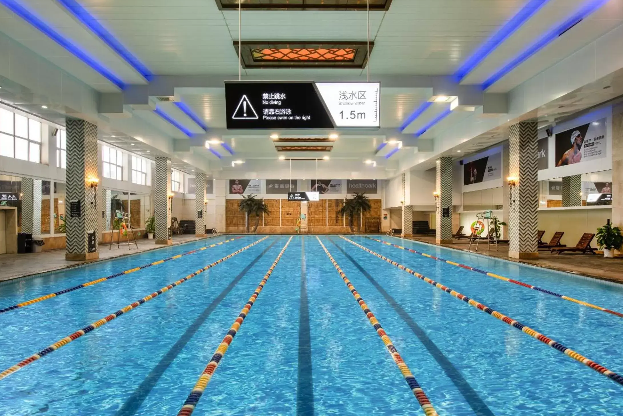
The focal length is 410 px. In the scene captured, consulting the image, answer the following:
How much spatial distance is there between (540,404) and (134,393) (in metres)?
2.84

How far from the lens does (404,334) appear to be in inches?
173

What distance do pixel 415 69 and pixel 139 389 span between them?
882 centimetres

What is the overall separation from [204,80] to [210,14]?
309 centimetres

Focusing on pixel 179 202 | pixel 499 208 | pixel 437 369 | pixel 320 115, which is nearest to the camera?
pixel 437 369

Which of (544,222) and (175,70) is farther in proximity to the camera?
(544,222)

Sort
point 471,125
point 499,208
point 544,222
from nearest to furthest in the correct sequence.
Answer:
point 471,125 → point 544,222 → point 499,208

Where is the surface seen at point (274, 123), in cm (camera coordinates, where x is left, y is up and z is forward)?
(63, 141, 686)

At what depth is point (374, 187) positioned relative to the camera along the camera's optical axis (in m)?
28.9

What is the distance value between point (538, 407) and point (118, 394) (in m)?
2.90

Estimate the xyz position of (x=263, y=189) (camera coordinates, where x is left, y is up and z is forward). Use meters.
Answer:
(3.37, 1.29, 28.50)

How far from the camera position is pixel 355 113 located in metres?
7.00

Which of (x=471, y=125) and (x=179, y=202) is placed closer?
(x=471, y=125)

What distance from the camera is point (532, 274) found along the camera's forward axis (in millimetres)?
8742

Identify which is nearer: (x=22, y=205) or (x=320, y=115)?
(x=320, y=115)

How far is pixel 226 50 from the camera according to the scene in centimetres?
837

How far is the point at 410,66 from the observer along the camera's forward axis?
935 centimetres

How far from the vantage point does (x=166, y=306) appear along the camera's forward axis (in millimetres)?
5681

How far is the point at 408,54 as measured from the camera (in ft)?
28.3

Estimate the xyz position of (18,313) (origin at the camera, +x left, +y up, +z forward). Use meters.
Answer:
(3.76, -1.35, 5.13)

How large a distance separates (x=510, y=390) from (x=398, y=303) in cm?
293

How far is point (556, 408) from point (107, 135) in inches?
517

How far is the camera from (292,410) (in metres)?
2.67
